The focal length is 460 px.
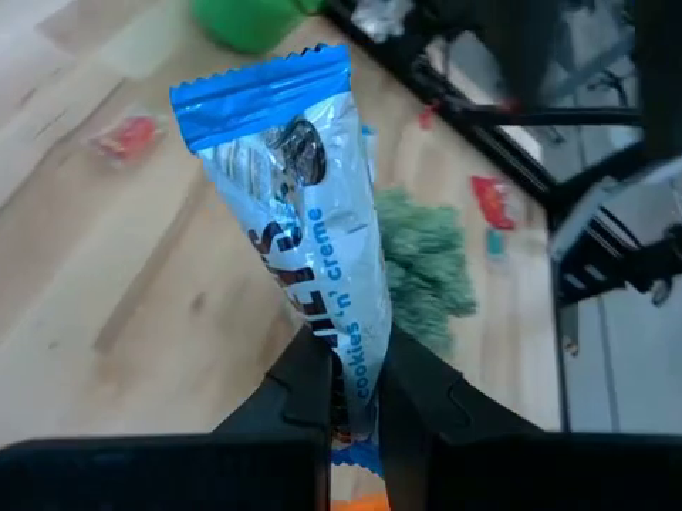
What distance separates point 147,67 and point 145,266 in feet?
0.655

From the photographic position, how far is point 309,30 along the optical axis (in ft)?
1.955

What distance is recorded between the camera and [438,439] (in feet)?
0.189

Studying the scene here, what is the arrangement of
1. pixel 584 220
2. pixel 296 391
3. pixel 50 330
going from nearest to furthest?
pixel 296 391 → pixel 50 330 → pixel 584 220

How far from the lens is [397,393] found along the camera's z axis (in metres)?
0.072

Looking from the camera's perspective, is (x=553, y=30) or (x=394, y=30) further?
(x=394, y=30)

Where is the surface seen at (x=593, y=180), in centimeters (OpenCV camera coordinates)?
(39.2, -11.6, 74.4)

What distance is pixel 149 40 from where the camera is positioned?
0.423 meters

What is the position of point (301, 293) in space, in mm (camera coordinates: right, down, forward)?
(-7, 7, 84)

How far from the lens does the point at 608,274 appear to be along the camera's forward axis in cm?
86.8

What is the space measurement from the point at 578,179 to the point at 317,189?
785mm

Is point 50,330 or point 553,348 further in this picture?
point 553,348

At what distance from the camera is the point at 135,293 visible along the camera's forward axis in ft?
1.032

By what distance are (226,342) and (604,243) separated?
752 mm

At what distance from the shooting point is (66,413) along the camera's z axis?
0.849 ft

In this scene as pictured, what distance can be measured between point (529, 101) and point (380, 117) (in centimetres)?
50.6

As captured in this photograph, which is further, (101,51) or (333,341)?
(101,51)

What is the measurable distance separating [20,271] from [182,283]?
105 millimetres

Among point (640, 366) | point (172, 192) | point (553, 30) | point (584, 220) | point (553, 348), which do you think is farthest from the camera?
point (640, 366)

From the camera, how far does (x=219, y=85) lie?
0.228 feet

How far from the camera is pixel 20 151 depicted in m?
0.306

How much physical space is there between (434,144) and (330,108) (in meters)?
0.621

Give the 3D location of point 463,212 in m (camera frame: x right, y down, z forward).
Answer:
(0.165, -0.058, 0.634)

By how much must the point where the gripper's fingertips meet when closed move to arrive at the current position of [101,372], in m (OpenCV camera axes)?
(-0.154, 0.054, 0.170)

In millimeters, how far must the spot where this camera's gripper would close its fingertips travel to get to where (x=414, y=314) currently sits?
203

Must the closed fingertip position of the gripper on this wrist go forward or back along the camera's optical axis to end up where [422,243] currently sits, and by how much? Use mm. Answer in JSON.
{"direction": "forward", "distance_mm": 207}

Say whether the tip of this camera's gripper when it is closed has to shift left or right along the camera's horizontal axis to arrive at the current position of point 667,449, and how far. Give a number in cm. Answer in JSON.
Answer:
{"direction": "right", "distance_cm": 2.3}
